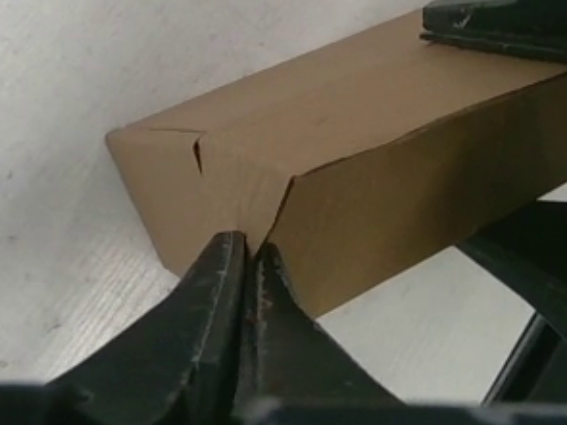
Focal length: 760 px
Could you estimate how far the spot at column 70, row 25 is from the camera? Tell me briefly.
That's 9 inches.

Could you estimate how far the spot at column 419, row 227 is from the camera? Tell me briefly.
That's 7 inches.

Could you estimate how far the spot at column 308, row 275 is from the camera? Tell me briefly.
That's 7 inches.

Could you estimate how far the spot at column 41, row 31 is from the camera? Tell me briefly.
That's 9 inches.

